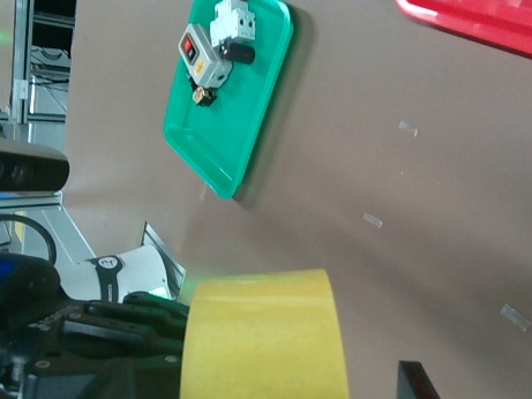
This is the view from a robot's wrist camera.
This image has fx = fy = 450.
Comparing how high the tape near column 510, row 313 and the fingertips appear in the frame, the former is higher.
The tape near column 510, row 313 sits 0.393 m from the gripper's fingertips.
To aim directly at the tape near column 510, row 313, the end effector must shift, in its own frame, down.
